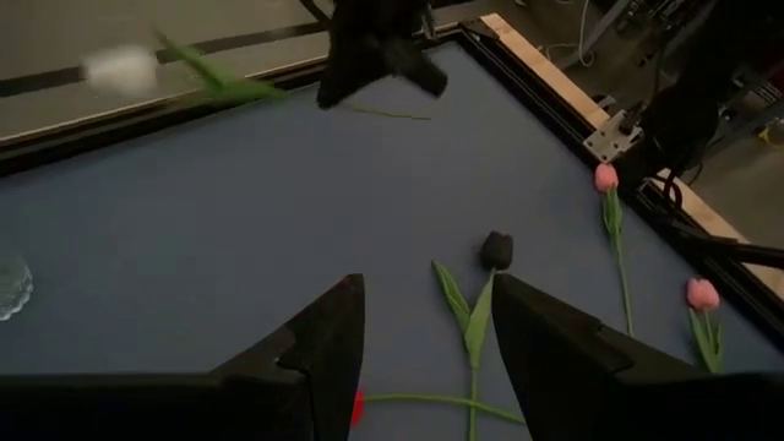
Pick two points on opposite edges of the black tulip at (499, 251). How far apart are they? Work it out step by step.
Actual span ≈ 3.3 cm
Edge pixels: (482, 251), (512, 251)
Span in pixels = 512 - 482 = 30 px
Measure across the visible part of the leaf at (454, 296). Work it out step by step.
Actual span ≈ 6.9 cm
Edge pixels: (439, 264), (467, 325)
Span in pixels = √((467 - 439)² + (325 - 264)²) = 67 px
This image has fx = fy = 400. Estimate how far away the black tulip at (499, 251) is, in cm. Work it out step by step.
Distance from the camera = focal length · actual span / span in pixels = 400 · 3.3 / 30 = 44.0 cm
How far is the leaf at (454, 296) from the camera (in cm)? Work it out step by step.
Distance from the camera = focal length · actual span / span in pixels = 400 · 6.9 / 67 = 41.2 cm
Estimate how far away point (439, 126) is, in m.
0.56
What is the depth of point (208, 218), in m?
0.37
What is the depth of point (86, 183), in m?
0.35
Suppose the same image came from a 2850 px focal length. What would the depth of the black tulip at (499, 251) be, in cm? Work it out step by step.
Distance from the camera = focal length · actual span / span in pixels = 2850 · 3.3 / 30 = 313.5 cm
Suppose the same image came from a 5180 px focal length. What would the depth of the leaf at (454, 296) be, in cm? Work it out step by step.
Distance from the camera = focal length · actual span / span in pixels = 5180 · 6.9 / 67 = 533.5 cm
